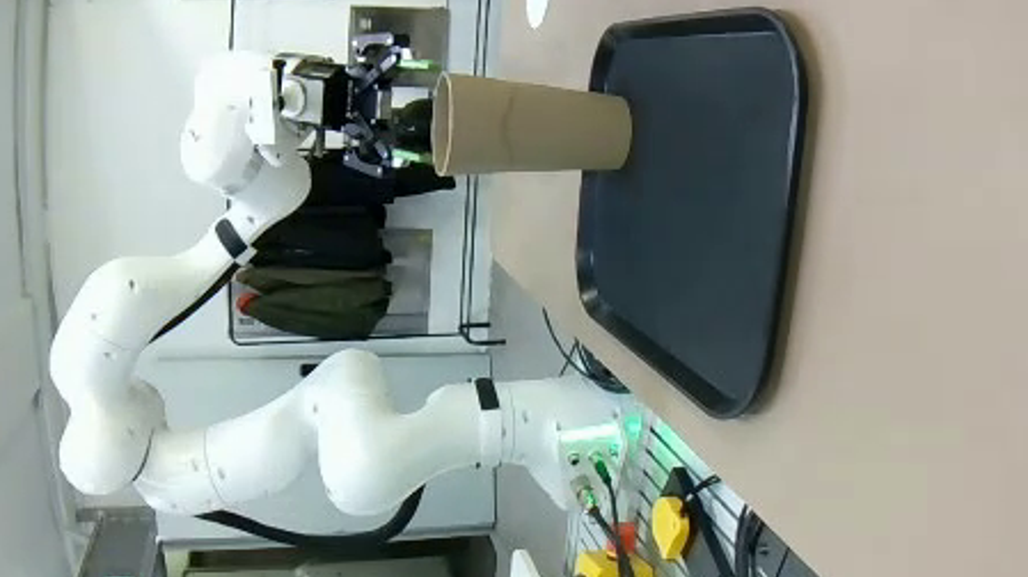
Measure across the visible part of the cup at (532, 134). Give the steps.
Physical size ≈ 7.0 cm
Opposite edges: (532, 85), (532, 170)
Apparent size = 170 − 85 = 85 px
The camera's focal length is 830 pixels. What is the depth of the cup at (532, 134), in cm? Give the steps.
Depth = focal length × physical size ÷ apparent size = 830 × 7.0 ÷ 85 = 68.4 cm
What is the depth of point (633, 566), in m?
1.005
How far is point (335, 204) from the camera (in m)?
3.986
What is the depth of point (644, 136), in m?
0.648
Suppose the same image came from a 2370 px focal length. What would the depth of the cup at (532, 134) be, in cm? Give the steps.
Depth = focal length × physical size ÷ apparent size = 2370 × 7.0 ÷ 85 = 195.2 cm
